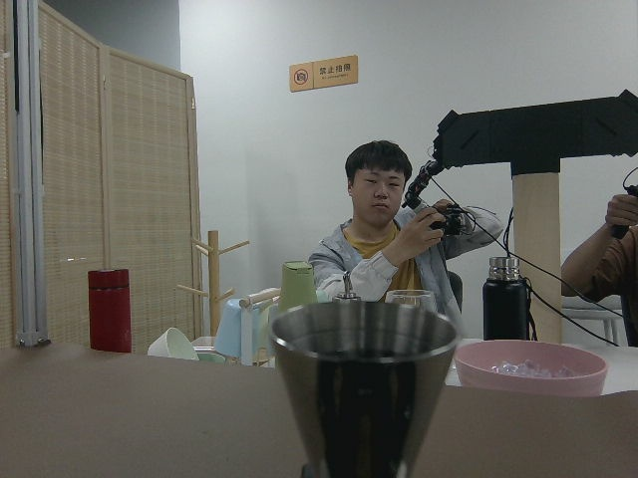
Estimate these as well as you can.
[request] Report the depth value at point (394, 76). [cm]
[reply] 243.8 cm
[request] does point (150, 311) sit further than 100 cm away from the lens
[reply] Yes
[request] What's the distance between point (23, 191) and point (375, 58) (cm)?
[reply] 210.1 cm
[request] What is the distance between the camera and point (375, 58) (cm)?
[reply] 246.7 cm
